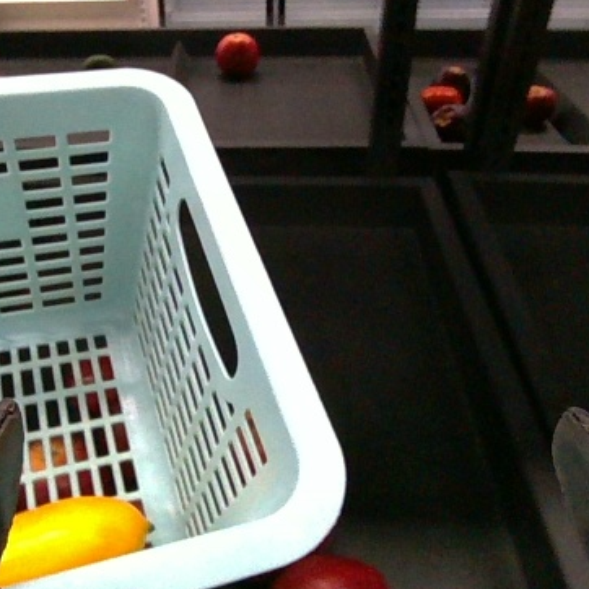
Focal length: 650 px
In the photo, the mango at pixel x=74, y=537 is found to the left of the gripper.
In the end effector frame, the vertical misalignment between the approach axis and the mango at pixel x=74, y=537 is 209 mm down.
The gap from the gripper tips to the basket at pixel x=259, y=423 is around 167 mm.
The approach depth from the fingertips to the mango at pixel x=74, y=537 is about 145 mm.
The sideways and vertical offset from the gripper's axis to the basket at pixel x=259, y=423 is 2 mm right and 112 mm down.
